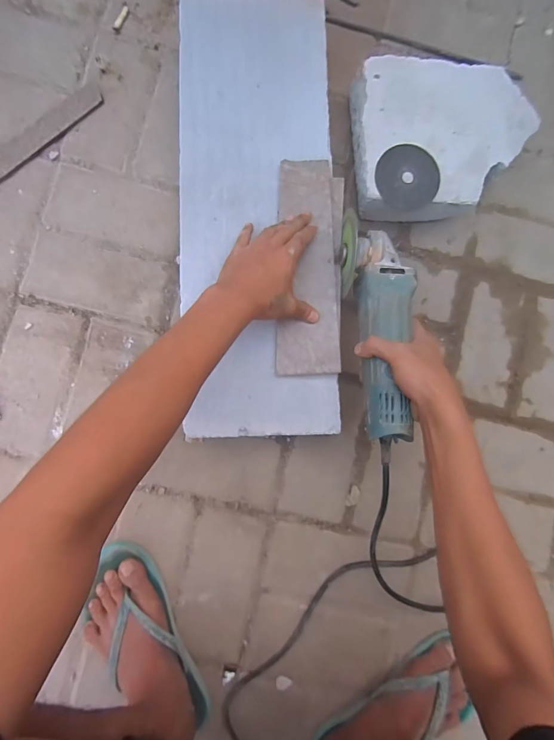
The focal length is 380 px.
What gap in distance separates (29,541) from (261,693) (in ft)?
1.605

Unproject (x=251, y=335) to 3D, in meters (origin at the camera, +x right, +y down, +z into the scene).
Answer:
(-0.032, -0.043, 0.474)

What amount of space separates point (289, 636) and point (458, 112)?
0.744 m

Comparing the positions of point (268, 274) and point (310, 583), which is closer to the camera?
point (268, 274)

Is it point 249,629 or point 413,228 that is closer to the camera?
point 249,629

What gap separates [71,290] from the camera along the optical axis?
1.769 ft

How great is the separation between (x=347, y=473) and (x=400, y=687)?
0.270m

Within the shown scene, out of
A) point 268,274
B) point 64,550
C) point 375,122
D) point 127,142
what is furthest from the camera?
point 127,142

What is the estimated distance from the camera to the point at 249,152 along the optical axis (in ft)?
1.613

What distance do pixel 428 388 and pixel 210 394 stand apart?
0.253 metres

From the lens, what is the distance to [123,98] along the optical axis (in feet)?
1.823

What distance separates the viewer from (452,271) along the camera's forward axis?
58.1 centimetres

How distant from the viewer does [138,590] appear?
0.488 metres

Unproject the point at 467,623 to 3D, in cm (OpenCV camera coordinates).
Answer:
(16.7, 22.3, 33.6)

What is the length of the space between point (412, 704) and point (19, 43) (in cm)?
103.4

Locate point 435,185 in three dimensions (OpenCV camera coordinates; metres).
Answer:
(0.213, -0.249, 0.513)

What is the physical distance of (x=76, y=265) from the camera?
21.30 inches

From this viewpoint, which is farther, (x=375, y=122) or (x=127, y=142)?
(x=127, y=142)

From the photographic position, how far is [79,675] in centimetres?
50.2

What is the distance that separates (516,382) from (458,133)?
1.193 ft

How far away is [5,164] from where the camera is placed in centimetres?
53.4

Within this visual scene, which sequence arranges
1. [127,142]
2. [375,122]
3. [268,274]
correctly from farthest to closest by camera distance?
1. [127,142]
2. [375,122]
3. [268,274]

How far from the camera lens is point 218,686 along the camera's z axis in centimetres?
51.2
